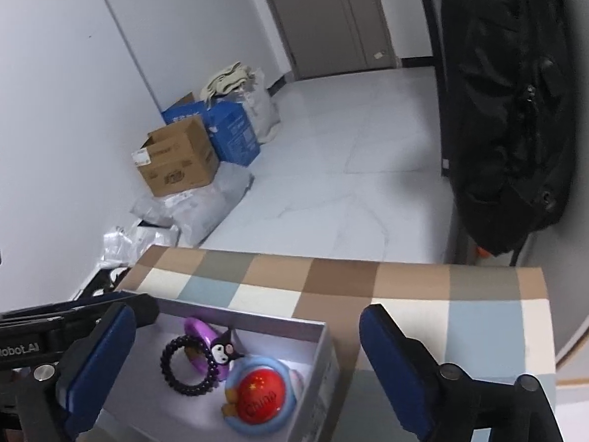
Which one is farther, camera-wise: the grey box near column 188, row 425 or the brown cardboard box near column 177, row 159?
the brown cardboard box
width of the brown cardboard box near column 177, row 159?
~0.290 m
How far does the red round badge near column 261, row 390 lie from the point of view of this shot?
~0.189 m
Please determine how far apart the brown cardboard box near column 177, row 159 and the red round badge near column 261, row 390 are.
~0.986 m
